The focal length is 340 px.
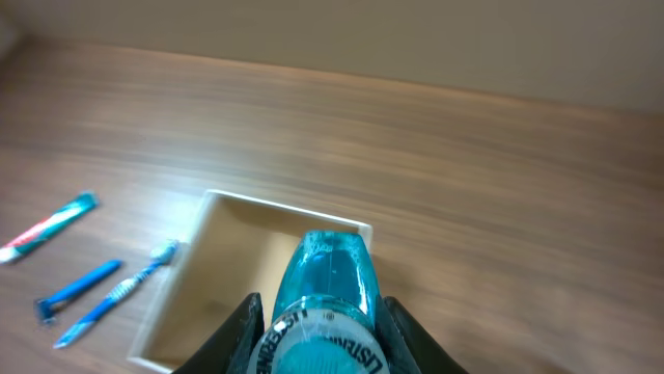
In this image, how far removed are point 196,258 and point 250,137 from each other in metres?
0.231

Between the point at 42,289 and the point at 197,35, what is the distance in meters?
0.466

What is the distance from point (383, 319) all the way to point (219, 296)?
0.396 meters

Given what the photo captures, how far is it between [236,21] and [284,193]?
0.298 meters

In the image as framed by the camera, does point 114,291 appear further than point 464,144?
No

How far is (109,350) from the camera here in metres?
0.417

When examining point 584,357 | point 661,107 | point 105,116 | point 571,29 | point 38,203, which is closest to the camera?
point 584,357

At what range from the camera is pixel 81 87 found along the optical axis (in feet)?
2.134

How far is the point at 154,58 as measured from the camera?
665 mm

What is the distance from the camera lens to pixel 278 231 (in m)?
0.459

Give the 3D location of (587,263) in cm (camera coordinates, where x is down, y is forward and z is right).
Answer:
(9.3, 40.4, 31.4)

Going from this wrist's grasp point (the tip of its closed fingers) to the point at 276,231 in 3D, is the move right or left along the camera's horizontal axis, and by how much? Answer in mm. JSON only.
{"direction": "left", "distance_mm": 71}

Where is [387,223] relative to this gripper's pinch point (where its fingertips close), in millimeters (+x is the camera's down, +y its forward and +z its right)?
(16, 359, 80)

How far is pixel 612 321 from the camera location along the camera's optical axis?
1.222 feet

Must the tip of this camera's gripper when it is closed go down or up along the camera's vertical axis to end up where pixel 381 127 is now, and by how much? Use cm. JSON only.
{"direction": "up", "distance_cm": 12.7}

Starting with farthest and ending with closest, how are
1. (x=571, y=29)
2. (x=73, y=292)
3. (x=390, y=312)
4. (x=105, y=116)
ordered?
1. (x=105, y=116)
2. (x=73, y=292)
3. (x=571, y=29)
4. (x=390, y=312)

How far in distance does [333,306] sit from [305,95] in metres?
0.533

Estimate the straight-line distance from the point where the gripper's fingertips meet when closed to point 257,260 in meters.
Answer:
0.371

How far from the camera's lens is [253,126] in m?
0.557

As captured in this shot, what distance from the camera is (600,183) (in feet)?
1.470

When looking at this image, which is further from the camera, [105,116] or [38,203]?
[105,116]

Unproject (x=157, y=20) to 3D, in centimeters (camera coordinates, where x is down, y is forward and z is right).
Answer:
(-29.5, 59.4, -30.5)

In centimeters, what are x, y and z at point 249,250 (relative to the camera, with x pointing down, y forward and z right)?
(8.8, 45.6, -10.7)

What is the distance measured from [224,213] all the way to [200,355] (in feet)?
1.233

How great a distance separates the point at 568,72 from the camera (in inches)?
18.21

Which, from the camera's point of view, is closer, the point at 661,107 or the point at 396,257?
the point at 396,257

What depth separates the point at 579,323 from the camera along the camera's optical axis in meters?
0.375
